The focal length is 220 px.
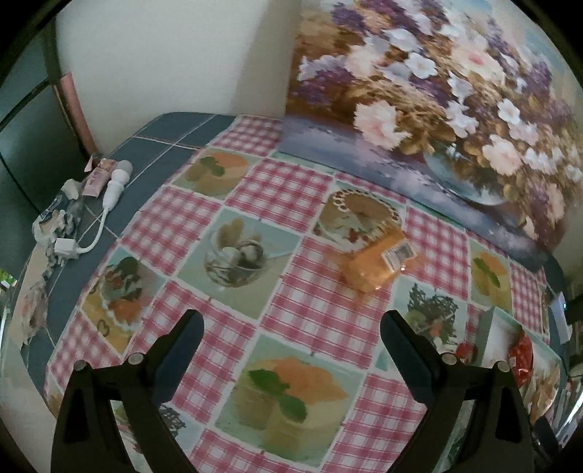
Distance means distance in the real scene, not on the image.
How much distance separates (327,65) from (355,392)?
41.1cm

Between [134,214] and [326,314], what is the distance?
1.051ft

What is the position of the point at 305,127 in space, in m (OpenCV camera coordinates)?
(0.023, -0.195, 0.319)

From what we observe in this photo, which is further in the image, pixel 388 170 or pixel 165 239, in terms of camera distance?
pixel 388 170

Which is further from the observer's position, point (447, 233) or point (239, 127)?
point (239, 127)

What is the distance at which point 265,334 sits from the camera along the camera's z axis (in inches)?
8.38

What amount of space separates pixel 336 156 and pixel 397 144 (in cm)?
10.0

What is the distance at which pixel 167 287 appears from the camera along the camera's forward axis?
0.234 m

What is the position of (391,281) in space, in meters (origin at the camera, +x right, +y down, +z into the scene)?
(0.120, 0.038, 0.246)

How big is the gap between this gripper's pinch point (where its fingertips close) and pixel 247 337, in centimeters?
10.6

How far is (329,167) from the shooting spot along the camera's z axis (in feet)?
1.148

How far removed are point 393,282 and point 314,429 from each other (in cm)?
18.6

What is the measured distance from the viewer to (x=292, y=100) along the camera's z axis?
0.975 feet

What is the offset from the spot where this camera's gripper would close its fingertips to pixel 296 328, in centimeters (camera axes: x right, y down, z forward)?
(0.6, 4.5, 8.7)

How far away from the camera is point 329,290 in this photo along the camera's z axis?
23.9 cm

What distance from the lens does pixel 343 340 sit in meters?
0.211

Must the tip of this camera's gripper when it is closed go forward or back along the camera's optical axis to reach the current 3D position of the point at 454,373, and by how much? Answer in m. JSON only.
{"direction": "back", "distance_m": 0.076}

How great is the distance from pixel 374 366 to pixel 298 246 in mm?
162

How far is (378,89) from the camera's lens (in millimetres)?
234

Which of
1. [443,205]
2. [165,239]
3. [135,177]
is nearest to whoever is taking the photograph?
[165,239]

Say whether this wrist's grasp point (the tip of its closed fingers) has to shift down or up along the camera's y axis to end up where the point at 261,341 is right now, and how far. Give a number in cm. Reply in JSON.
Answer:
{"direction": "down", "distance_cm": 5.7}

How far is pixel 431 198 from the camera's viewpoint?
0.299 metres

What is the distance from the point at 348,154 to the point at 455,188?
18.0cm

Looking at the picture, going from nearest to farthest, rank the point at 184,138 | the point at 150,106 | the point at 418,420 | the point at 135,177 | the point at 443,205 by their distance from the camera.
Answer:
the point at 418,420 → the point at 443,205 → the point at 135,177 → the point at 184,138 → the point at 150,106

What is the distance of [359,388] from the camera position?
0.184m

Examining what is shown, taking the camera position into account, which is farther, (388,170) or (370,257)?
(388,170)

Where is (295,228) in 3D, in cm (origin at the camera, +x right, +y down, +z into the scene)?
(0.6, -2.7, 28.0)
